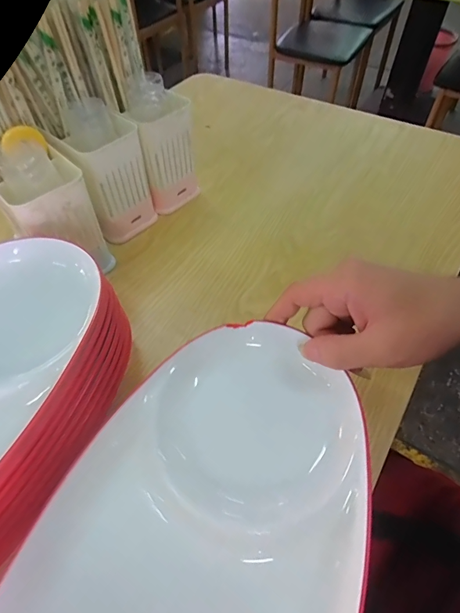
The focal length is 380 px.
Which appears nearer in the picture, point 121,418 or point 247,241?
point 121,418

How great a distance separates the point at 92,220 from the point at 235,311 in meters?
0.18

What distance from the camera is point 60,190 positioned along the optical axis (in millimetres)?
352

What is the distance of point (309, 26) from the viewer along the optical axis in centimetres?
189.1

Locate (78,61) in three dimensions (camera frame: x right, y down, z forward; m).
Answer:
(-0.165, -0.267, 0.405)

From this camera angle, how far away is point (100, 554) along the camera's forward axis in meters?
0.23

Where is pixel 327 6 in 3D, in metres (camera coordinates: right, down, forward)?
(0.532, -1.635, 2.051)

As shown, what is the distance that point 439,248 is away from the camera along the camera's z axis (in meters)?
0.53

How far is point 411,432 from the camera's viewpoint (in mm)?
1065

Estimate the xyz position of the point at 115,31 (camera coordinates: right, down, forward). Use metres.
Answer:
(-0.128, -0.308, 0.417)

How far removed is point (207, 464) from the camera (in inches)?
10.66

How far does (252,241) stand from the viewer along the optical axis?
485mm

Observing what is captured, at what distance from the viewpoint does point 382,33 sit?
211.3 cm

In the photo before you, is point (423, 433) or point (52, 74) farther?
point (423, 433)

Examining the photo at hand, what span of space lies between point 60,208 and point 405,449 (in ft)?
3.48

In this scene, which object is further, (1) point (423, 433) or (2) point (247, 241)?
(1) point (423, 433)

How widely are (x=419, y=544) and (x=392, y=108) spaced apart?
207.3cm

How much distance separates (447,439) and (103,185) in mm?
1107

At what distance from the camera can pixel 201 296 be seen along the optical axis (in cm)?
43.4

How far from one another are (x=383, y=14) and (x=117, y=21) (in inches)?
85.11

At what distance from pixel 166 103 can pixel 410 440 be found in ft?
3.43

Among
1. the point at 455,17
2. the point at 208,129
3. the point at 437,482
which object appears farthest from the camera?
the point at 455,17

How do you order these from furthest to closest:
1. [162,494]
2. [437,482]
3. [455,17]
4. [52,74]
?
[455,17] → [437,482] → [52,74] → [162,494]
